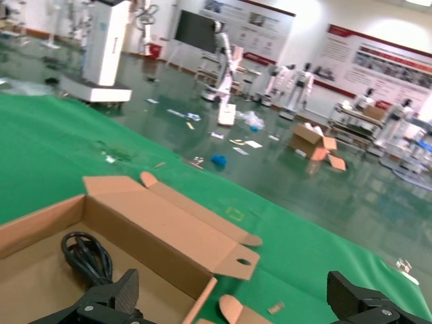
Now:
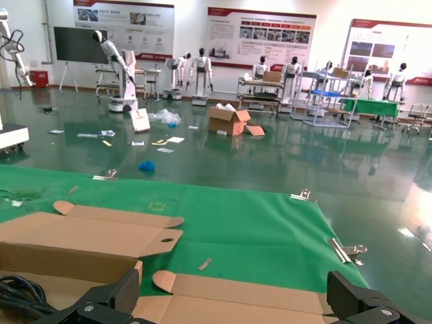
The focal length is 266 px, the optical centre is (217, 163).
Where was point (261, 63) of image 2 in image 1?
[366, 95]
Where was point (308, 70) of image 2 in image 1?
[419, 118]
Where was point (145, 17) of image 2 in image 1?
[264, 19]
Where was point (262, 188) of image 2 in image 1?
[326, 226]
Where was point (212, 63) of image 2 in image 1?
[314, 81]
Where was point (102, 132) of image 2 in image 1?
[189, 114]
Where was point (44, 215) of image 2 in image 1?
[130, 182]
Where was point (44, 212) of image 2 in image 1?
[130, 177]
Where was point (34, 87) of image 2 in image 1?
[147, 57]
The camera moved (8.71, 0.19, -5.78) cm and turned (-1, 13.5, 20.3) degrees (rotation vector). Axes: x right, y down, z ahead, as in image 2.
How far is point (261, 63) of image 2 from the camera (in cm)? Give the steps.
Match in image 1: (366, 95)
Lens distortion: small
Corrected for the turn = (366, 95) rotated by (1, -13.5, -20.3) degrees = (264, 63)
Parallax in x = 264 - 261 = 3 px, too small to triangulate
Depth ~ 634.1 cm
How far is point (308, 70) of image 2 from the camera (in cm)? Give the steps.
Match in image 1: (419, 118)
Lens distortion: small
Corrected for the turn = (419, 118) rotated by (1, -13.5, -20.3) degrees = (311, 70)
Parallax in x = 311 - 308 = 3 px, too small to triangulate
Depth ~ 621.0 cm
